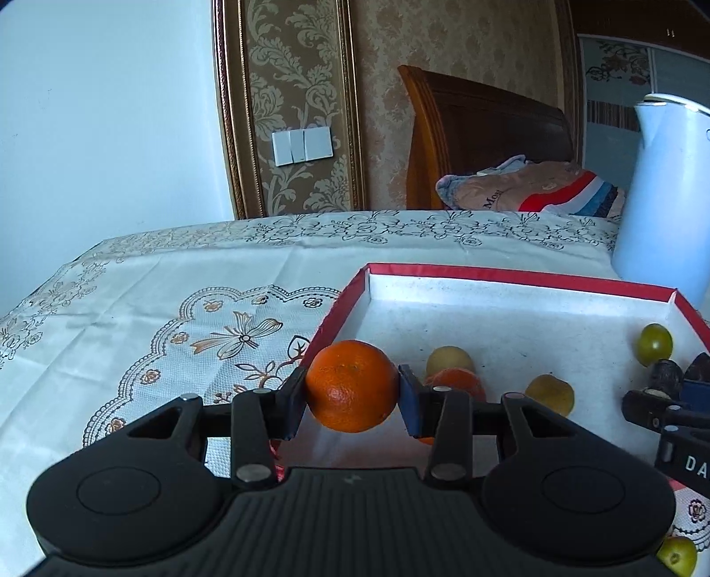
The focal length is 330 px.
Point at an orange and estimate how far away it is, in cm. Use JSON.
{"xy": [351, 379], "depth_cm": 12.9}
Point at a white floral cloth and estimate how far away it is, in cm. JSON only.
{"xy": [215, 311], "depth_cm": 30.5}
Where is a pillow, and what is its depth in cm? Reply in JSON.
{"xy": [528, 187], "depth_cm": 101.9}
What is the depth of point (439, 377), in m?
0.180
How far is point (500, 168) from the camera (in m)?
1.262
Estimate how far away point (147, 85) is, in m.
0.573
